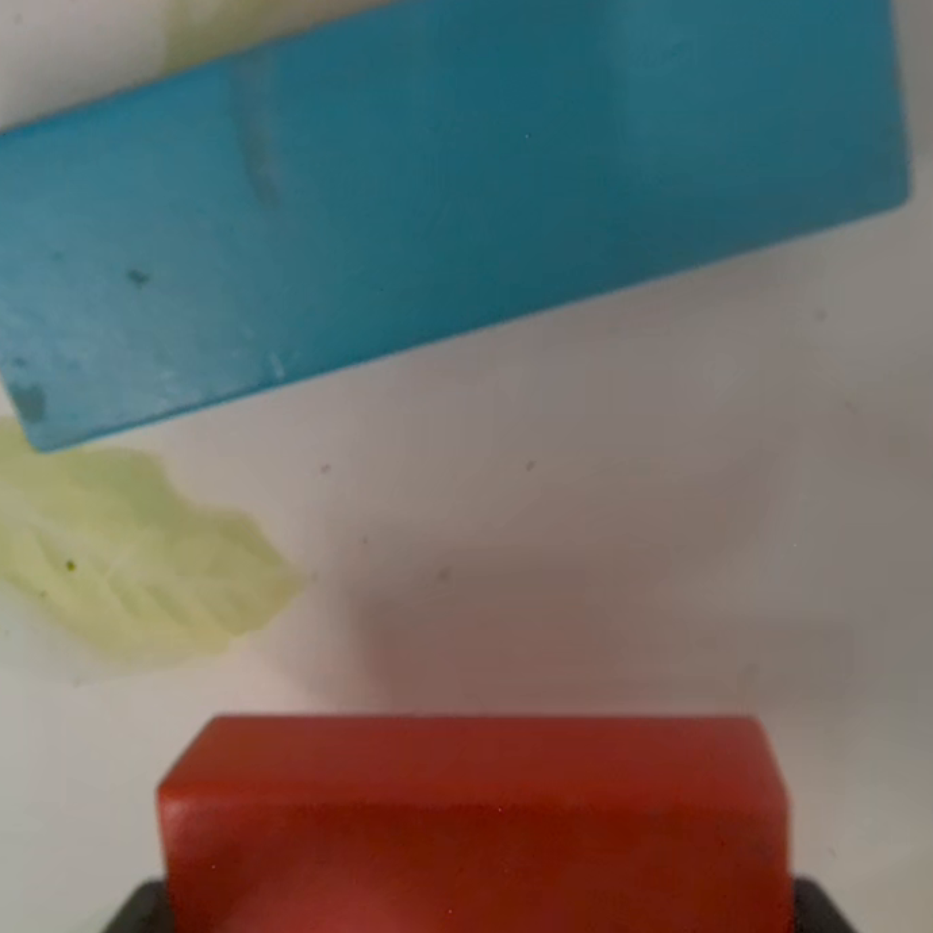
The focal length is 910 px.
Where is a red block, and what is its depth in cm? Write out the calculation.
Position in the image: (459, 897)
Endpoints: (171, 899), (792, 904)
Size in pixels = sqrt((792 - 171)^2 + (904 - 899)^2) = 621 px
True size ≈ 5.7 cm
Distance from the camera = focal length * true size / size in pixels = 910 * 5.7 / 621 = 8.4 cm
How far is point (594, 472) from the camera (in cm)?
10.9
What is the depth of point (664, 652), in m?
0.117
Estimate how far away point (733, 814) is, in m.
0.080
